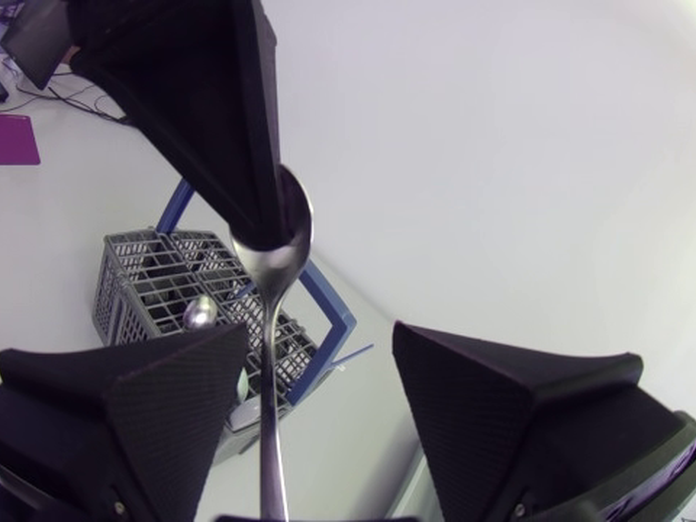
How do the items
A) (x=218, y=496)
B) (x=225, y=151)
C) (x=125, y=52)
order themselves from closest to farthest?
(x=125, y=52) → (x=225, y=151) → (x=218, y=496)

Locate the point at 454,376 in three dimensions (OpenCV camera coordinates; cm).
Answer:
(2.6, 2.8, 7.3)

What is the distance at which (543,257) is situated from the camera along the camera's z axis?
2.039 ft

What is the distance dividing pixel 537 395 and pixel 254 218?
0.275 feet

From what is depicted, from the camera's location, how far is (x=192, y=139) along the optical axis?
0.08 metres

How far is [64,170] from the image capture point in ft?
1.39

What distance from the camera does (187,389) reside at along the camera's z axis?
2.72 inches

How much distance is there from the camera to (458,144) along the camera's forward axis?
0.66m

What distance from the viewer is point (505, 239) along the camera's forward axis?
0.65m

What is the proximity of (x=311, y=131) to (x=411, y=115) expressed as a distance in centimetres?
25.8

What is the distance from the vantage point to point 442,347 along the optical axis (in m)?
0.08

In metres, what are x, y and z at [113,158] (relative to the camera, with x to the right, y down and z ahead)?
(-0.511, -0.220, 0.565)

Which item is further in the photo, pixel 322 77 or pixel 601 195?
pixel 322 77

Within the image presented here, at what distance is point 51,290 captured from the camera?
0.27 m

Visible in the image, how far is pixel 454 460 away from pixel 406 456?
436mm

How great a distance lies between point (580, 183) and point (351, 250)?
1.831 feet

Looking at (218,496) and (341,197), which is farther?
(341,197)

